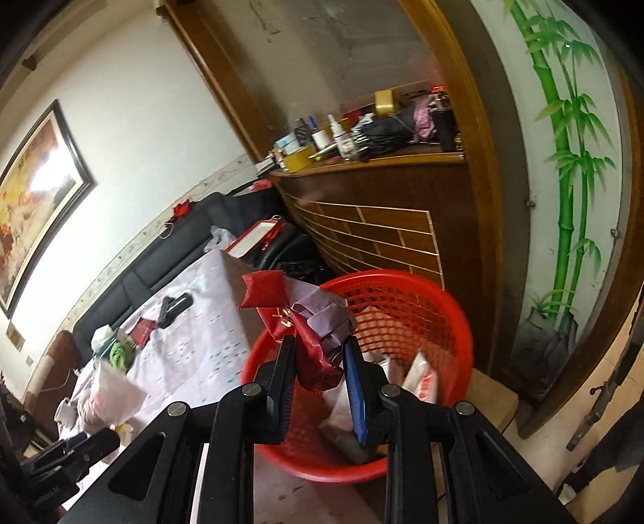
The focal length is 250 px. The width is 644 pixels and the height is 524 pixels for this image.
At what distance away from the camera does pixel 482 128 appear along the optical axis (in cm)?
21.4

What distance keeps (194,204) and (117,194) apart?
0.660 metres

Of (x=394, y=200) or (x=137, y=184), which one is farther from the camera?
(x=137, y=184)

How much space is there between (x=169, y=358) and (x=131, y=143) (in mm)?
1754

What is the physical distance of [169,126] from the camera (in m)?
1.301

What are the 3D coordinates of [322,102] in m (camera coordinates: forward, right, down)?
(0.680, 0.018, -0.590)

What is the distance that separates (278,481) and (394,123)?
0.520 m

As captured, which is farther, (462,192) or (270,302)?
(462,192)

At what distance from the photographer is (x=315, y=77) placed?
58.8 centimetres

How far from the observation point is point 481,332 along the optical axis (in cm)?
47.8

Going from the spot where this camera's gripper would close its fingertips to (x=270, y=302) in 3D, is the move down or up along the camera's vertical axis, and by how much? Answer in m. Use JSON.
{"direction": "up", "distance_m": 0.025}

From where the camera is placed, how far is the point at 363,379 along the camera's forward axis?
0.085 meters

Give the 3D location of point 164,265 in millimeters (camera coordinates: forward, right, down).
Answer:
(1414, -1011, -83)

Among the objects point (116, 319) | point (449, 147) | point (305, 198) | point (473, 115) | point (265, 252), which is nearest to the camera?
point (473, 115)

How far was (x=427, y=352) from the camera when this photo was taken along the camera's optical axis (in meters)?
0.242

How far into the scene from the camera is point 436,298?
7.73 inches

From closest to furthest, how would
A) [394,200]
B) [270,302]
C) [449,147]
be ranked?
[270,302]
[449,147]
[394,200]

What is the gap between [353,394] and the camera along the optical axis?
0.083 metres

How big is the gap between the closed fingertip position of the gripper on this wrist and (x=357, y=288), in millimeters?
149

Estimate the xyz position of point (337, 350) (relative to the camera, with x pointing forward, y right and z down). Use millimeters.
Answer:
(107, 9, 32)

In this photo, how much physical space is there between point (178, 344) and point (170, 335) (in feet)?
0.230

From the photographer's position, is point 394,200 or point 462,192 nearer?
point 462,192

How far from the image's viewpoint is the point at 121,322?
53.09 inches

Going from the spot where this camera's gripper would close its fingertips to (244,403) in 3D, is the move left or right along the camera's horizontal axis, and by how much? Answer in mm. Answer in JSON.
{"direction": "left", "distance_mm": 24}

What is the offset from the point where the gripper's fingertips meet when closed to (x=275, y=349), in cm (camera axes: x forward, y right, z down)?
(12.9, -4.6, 4.0)

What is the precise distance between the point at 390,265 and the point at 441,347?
1.496 feet

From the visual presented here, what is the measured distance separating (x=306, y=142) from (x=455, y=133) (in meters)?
0.585
